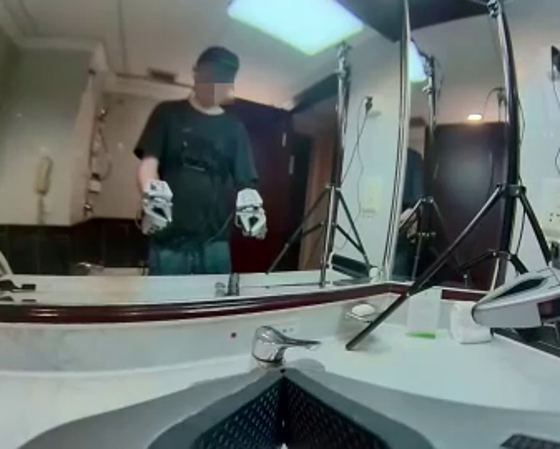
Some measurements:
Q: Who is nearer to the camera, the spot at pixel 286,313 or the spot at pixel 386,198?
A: spot at pixel 286,313
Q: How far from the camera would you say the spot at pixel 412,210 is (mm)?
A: 927
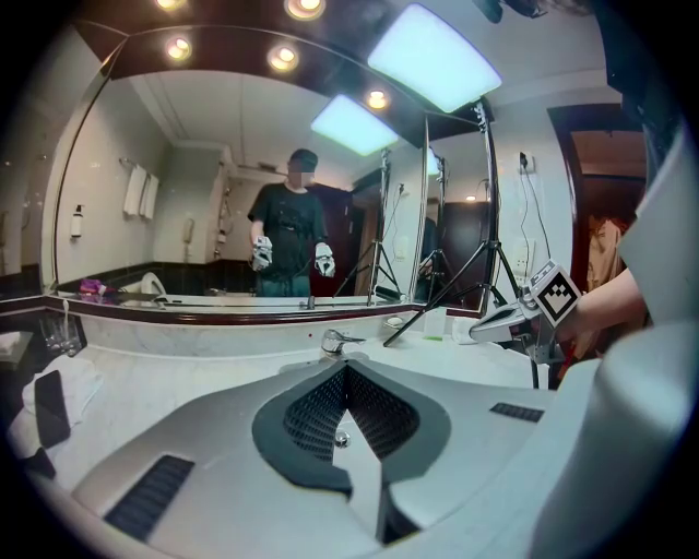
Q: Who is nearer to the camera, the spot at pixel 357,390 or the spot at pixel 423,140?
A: spot at pixel 357,390
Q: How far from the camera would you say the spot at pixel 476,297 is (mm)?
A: 669
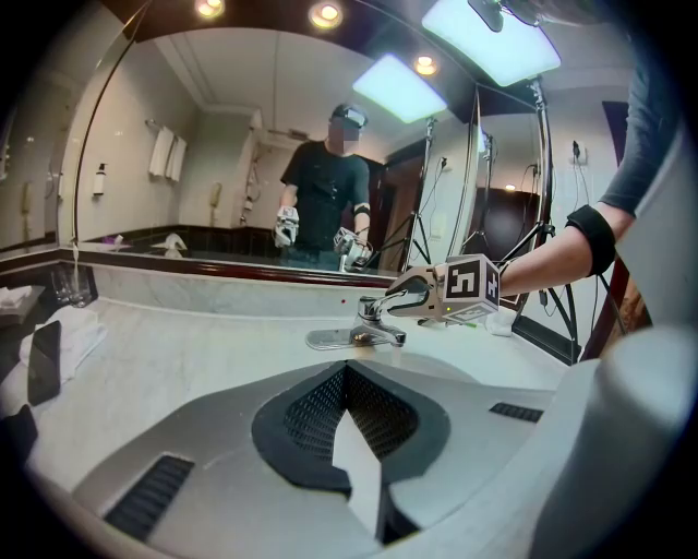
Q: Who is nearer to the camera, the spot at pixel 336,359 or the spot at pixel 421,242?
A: spot at pixel 336,359
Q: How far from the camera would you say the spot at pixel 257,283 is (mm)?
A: 351
